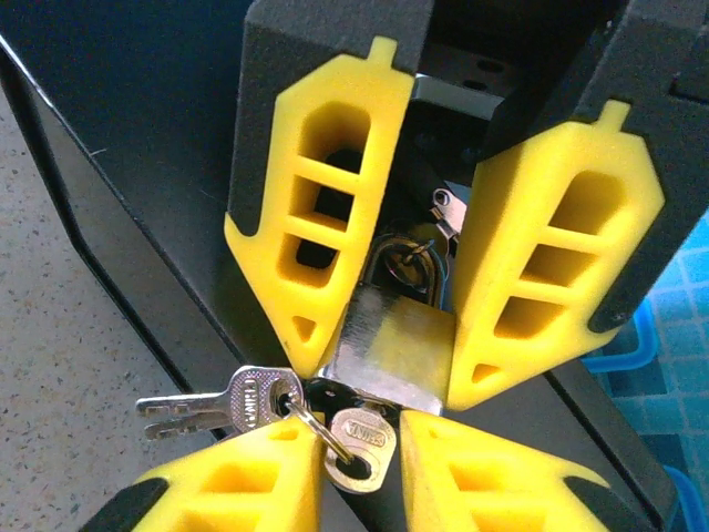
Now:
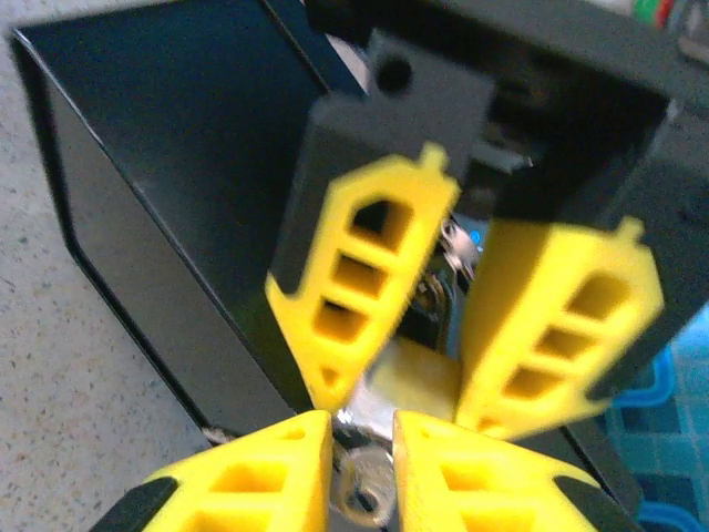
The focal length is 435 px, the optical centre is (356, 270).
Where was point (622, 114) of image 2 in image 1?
moved
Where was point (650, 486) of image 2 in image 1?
hidden
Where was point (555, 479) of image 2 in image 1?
on the gripper
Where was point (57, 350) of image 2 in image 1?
[19, 344]
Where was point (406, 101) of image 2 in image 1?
out of view
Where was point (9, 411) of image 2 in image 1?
out of view
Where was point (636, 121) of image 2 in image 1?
moved
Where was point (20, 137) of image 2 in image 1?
out of view
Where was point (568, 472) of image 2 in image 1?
on the gripper
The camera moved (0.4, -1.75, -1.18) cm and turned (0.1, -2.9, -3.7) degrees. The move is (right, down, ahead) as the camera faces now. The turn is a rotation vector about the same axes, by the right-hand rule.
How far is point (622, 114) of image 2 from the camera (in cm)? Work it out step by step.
Match in image 1: it moved, so can't triangulate
Estimated depth ≈ 7.0 cm
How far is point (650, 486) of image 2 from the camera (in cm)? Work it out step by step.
Match in image 1: hidden, so can't triangulate
Estimated depth ≈ 46.1 cm
